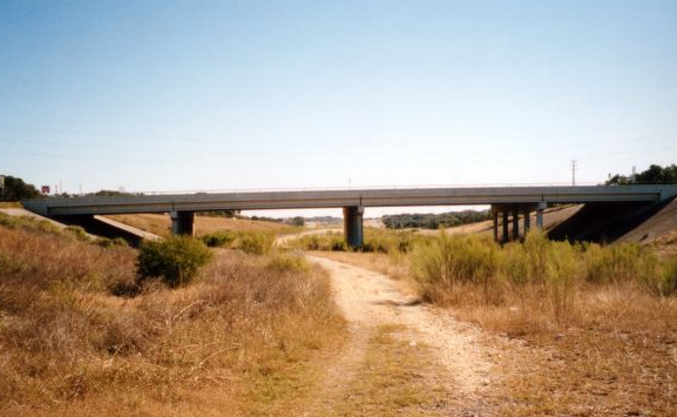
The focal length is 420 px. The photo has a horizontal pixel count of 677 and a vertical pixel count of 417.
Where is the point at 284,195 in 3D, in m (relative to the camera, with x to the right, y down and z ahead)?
(-6.01, -1.42, 46.64)

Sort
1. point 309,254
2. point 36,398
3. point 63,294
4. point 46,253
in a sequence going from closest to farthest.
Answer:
point 36,398
point 63,294
point 46,253
point 309,254

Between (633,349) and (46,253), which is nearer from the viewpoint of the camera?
(633,349)

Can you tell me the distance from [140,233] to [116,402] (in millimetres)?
53496

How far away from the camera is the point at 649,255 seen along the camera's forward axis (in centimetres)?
1667

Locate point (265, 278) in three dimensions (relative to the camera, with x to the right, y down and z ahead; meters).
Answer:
(-2.68, 2.59, 15.45)

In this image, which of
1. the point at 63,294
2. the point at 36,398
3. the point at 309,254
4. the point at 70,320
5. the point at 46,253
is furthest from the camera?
the point at 309,254

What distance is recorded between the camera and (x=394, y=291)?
1870 centimetres

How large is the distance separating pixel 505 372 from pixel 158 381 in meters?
5.87

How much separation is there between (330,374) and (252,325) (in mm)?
2758

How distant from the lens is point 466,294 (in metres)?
14.4

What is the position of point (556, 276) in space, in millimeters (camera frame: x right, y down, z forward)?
(6356, 1986, 12263)

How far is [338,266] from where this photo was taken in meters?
29.4

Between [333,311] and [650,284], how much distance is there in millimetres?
10700

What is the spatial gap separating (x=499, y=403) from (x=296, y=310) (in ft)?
21.3

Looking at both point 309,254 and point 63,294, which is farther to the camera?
point 309,254

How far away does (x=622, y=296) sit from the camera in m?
12.3

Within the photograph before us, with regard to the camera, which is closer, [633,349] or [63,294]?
[633,349]

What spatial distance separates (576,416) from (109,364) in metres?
6.83

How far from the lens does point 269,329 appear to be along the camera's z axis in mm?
9598

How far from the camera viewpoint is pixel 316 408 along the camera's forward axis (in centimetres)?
611

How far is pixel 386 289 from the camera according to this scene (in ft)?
63.8

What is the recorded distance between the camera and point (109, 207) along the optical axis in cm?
4527
